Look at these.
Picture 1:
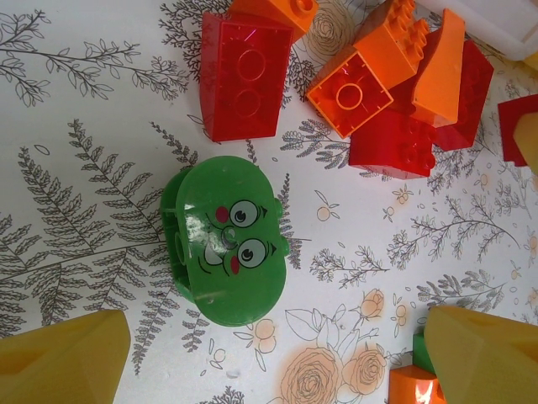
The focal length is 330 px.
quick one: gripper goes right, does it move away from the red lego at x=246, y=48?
yep
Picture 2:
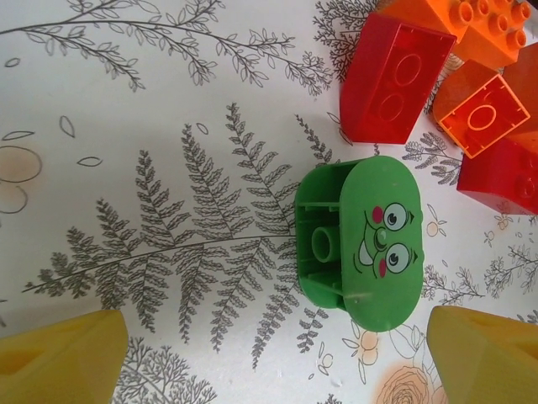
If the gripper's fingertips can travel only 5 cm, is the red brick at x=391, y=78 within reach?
nope
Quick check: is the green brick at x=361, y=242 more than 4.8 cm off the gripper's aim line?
nope
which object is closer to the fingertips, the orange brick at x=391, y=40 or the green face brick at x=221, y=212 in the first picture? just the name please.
the green face brick
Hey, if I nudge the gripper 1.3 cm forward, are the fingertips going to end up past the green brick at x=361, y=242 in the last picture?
nope
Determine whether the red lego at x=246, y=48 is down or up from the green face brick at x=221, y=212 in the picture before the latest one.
up
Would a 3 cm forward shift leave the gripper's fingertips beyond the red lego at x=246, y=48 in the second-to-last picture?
nope
